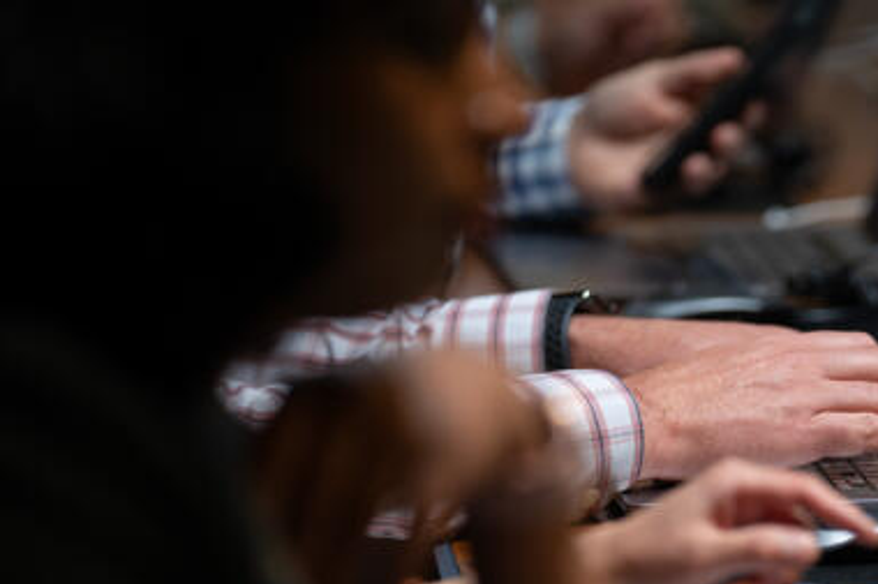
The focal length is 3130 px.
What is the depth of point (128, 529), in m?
0.957
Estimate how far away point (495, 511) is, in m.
1.096
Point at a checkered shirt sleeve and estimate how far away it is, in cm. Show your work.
Location: (470, 328)
Edge pixels: (239, 361), (641, 416)
Apparent size = sqrt((641 - 239)**2 + (416 - 361)**2) = 406 px
Physical size ~ 20.3 cm
Depth = focal length * physical size / apparent size = 3130 * 20.3 / 406 = 156.5 cm
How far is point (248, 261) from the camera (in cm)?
97.2
